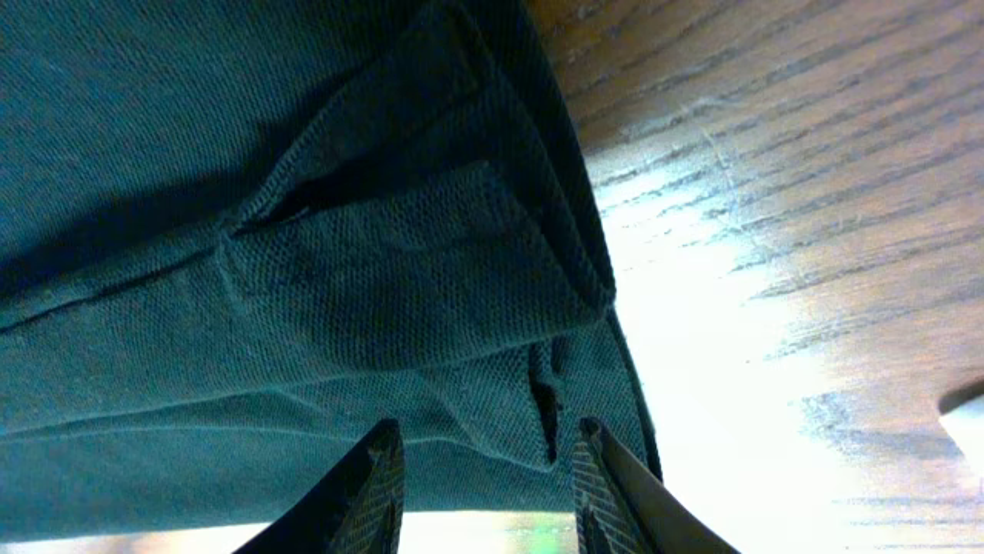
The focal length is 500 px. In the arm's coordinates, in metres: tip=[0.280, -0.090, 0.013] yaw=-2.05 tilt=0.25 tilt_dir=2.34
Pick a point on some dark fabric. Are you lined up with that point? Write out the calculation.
Dark fabric: at (305, 256)
Where the gripper would land: (493, 388)
Error right in the image ≈ -0.035 m
Error up in the image ≈ 0.031 m
Image right, in the arm's axes = (cos(yaw), sin(yaw)) = (cos(-2.05), sin(-2.05)) = (-0.461, -0.887)
Image up, in the arm's axes = (-sin(yaw), cos(yaw)) = (0.887, -0.461)
Move = error right × image right + error up × image up = -0.035 × (-0.461, -0.887) + 0.031 × (0.887, -0.461) = (0.044, 0.017) m
New position = tip + move = (0.280, -0.090) + (0.044, 0.017) = (0.324, -0.073) m
Distance to move = √(0.044² + 0.017²) = 0.047 m
Lined up (within 0.02 m)? 0.047 ≥ 0.02, so no
